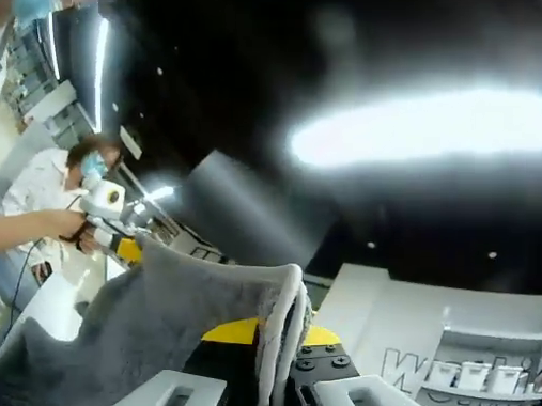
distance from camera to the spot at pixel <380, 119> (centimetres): 145.2
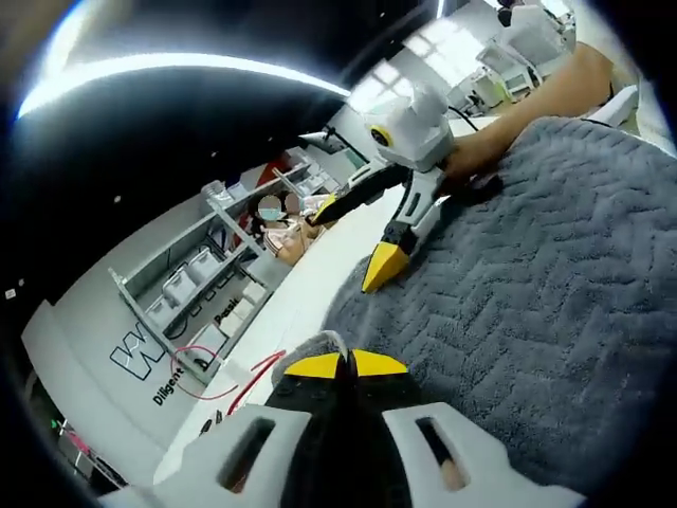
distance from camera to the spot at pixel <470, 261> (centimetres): 13.1
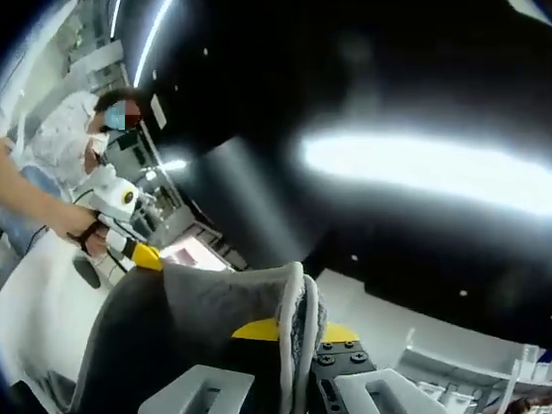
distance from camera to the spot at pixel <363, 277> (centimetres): 280.0
